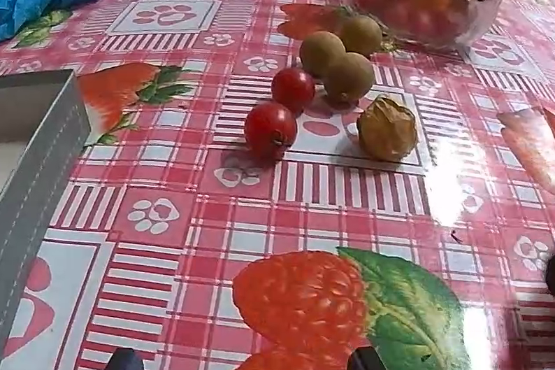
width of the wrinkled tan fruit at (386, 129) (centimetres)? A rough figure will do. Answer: 3 cm
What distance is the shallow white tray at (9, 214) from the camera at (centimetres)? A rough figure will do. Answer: 13 cm
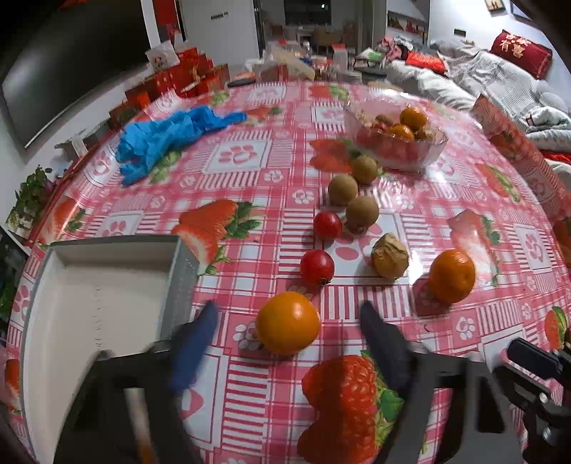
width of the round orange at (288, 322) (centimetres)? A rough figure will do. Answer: 3 cm
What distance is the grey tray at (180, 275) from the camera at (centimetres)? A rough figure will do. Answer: 13 cm
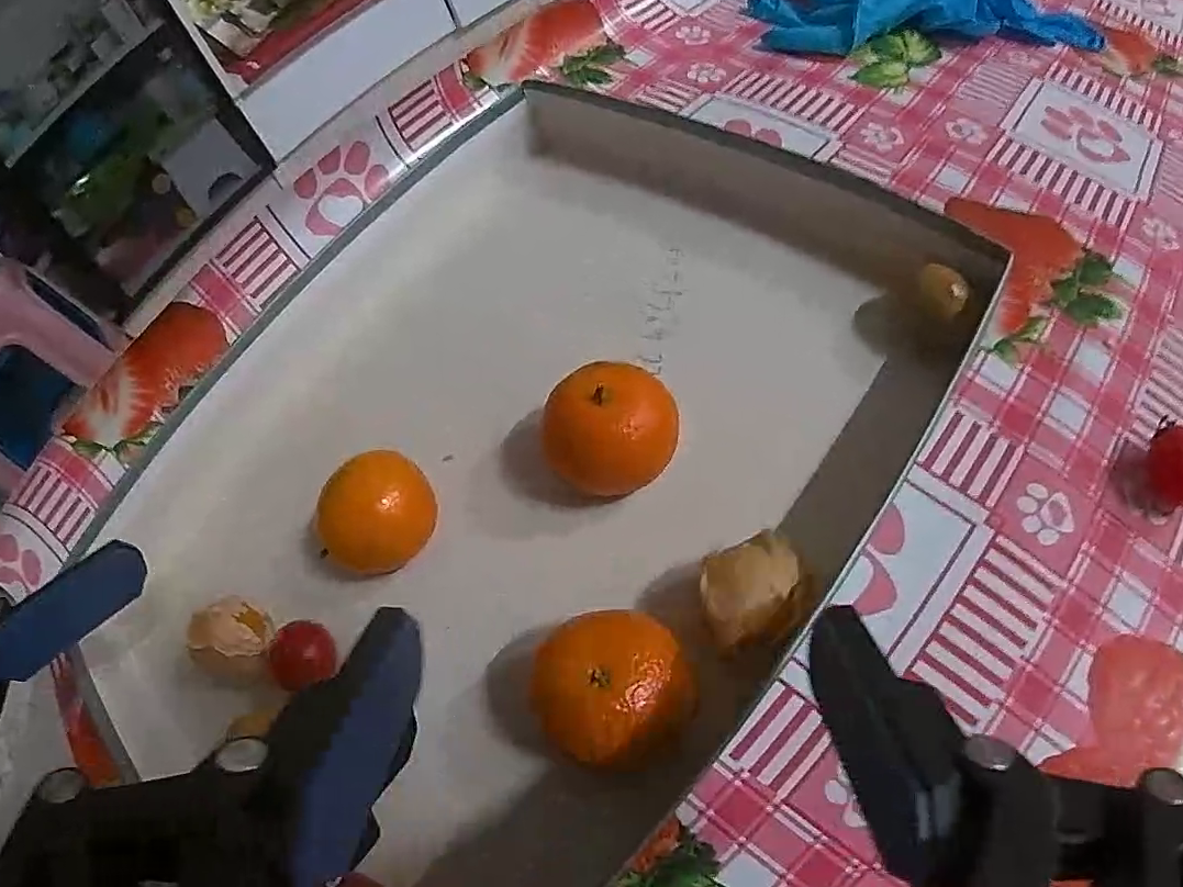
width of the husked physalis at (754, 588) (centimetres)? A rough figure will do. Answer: 3 cm
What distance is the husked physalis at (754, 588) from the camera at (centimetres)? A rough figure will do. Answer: 15 cm
